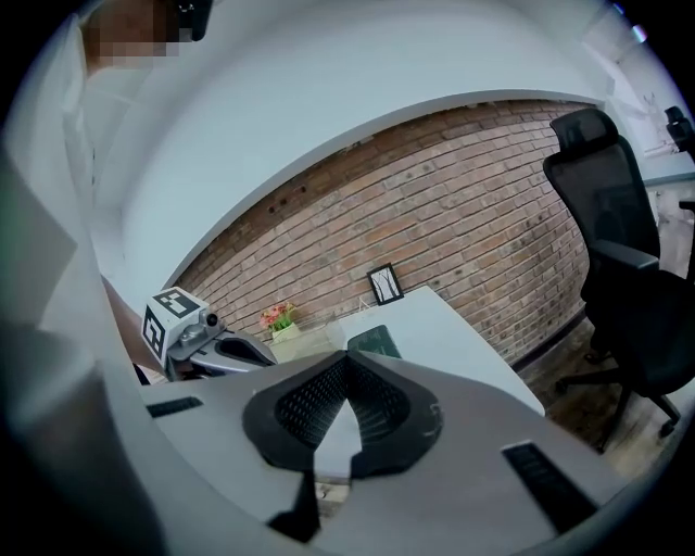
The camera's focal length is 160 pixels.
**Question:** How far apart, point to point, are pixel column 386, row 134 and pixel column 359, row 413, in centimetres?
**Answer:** Roughly 89.0 cm

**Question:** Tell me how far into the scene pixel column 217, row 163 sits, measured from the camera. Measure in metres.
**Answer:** Roughly 0.613 m

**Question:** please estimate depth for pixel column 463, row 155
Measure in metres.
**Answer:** Roughly 0.544 m

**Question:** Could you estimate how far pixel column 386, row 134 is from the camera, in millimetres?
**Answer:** Roughly 593 mm

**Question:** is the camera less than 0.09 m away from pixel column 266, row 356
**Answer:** No

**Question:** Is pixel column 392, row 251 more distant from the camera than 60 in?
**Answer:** No

